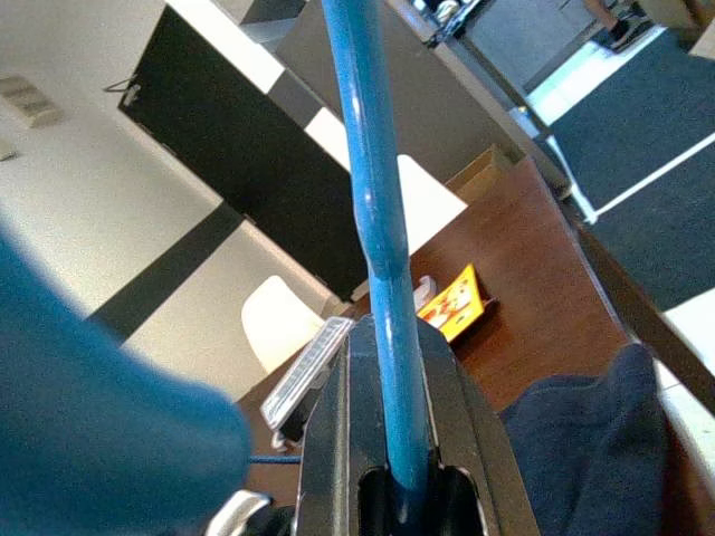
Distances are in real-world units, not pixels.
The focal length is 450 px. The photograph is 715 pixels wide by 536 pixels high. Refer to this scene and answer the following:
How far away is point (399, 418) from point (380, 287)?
0.74 inches

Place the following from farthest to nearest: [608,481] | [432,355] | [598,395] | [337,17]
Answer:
[598,395]
[608,481]
[432,355]
[337,17]

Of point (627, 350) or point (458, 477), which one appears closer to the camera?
point (458, 477)

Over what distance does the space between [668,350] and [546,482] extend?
1.768ft

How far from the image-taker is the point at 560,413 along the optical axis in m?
0.23

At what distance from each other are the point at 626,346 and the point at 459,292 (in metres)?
0.22

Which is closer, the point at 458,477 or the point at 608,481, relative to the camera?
the point at 458,477

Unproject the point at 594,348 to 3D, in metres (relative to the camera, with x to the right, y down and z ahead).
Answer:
(0.140, 0.051, 0.267)

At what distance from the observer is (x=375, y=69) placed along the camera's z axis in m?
0.06

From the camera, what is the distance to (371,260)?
0.06 metres

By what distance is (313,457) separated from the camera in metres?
0.07

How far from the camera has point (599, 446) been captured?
196 mm

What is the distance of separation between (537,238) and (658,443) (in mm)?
255

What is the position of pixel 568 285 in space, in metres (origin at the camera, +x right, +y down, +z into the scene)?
(0.154, 0.017, 0.331)

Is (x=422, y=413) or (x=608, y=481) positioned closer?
(x=422, y=413)

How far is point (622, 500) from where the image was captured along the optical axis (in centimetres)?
17.1

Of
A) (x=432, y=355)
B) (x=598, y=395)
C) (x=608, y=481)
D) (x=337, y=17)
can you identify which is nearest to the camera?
(x=337, y=17)

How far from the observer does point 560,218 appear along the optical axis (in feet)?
1.34

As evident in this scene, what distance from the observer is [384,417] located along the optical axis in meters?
0.07

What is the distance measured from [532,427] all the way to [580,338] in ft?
0.26

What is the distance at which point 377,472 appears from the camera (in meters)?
0.07

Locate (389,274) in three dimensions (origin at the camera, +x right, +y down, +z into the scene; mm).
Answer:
(4, 2, 63)
